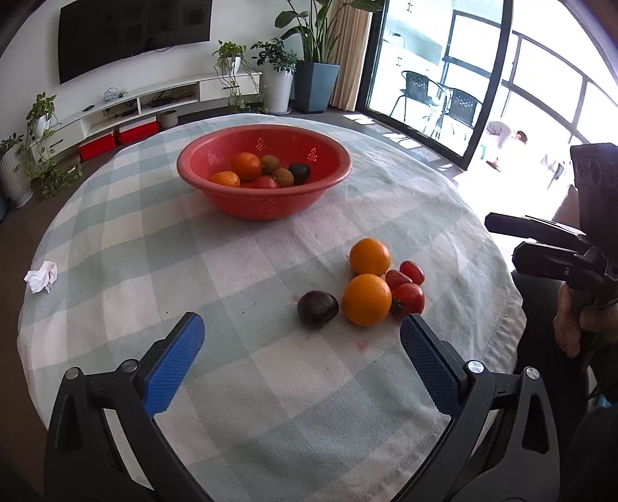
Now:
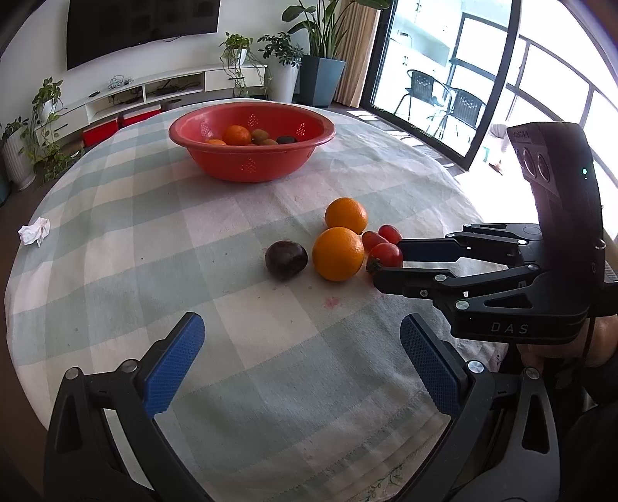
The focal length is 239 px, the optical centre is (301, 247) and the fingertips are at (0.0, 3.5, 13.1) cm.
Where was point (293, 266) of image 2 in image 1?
[326, 316]
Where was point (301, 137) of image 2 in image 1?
[314, 165]
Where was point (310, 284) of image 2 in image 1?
[341, 329]
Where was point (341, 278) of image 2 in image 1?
[370, 324]
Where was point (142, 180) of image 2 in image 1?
[152, 216]
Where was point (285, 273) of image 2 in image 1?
[318, 323]
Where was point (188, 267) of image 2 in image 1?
[218, 319]
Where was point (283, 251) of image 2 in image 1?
[316, 302]
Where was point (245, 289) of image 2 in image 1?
[279, 340]
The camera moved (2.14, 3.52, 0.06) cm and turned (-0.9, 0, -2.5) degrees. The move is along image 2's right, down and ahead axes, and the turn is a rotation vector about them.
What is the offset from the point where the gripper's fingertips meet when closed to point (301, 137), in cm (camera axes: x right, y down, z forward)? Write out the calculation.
Match in image 1: (314, 165)
Lens distortion: too large to triangulate
Depth by eye ≈ 30.8 cm
Right of the camera ≈ 0.0 cm
Down from the camera ≈ -15.3 cm
From the fingertips = (right, down, depth) − fingertips = (0.0, -15.3, 30.8) − (0.0, 3.5, 13.1) = (0.0, -18.8, 17.7) cm
Between the fingers? no
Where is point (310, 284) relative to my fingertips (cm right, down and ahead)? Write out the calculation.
Match in image 1: (341, 329)
Lens distortion: too large to triangulate
Depth by eye ≈ 17.6 cm
Right of the camera = (x − centre x) × depth / focal length = (310 − 301) × 17.6 / 239 = 0.7 cm
Down from the camera = (y − centre y) × depth / focal length = (284 − 247) × 17.6 / 239 = 2.7 cm
From the fingertips = (right, down, depth) − fingertips = (0.7, 2.7, 17.6) − (0.0, 3.5, 13.1) = (0.7, -0.8, 4.5) cm
Between the fingers? no
